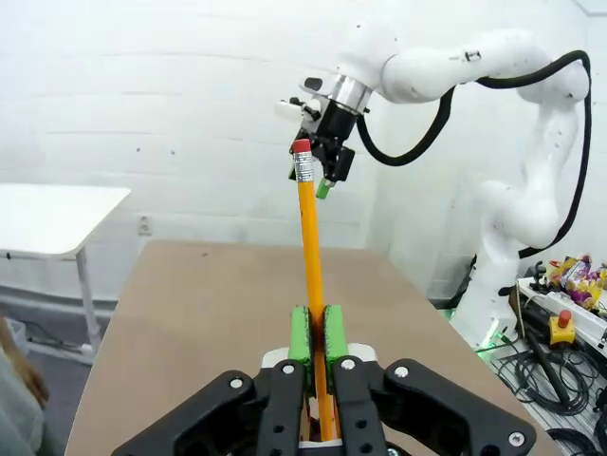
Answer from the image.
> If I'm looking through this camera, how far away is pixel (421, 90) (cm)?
Approximately 49.0 centimeters.
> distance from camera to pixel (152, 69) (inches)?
The camera is 53.5 inches from pixel (152, 69).
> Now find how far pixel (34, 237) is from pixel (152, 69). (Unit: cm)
~104.4 centimeters
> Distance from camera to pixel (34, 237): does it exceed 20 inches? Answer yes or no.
yes
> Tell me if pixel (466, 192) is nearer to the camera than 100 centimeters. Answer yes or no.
no
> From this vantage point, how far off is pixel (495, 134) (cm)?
The camera is 174.4 centimeters from pixel (495, 134).
